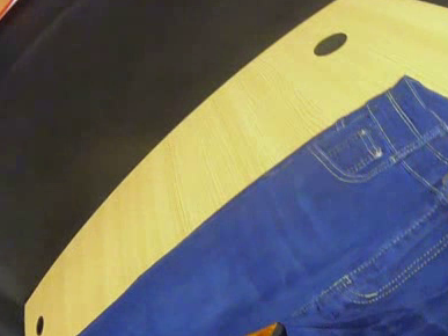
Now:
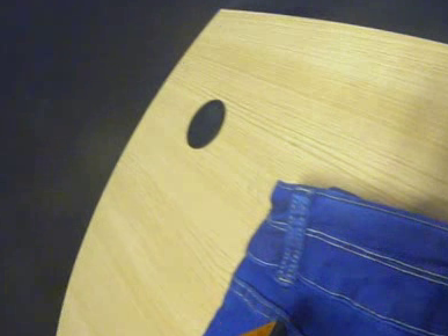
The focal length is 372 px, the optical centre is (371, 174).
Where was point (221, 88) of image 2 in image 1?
[347, 28]
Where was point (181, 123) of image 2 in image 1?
[311, 43]
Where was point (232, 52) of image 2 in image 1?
[360, 11]
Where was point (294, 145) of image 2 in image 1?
[390, 58]
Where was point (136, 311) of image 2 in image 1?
[223, 151]
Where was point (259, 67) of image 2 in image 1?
[380, 20]
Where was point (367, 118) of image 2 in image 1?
[439, 49]
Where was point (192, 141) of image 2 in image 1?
[318, 52]
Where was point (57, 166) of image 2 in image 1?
[206, 49]
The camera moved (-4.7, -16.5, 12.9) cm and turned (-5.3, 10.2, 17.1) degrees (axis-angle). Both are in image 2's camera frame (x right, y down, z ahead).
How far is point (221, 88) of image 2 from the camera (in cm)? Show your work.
Same point in image 1: (347, 28)
Lens distortion: too large to triangulate
Depth by eye ~ 36.3 cm
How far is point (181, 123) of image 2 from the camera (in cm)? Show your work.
Same point in image 1: (311, 43)
Lens distortion: too large to triangulate
Depth by eye ~ 37.2 cm
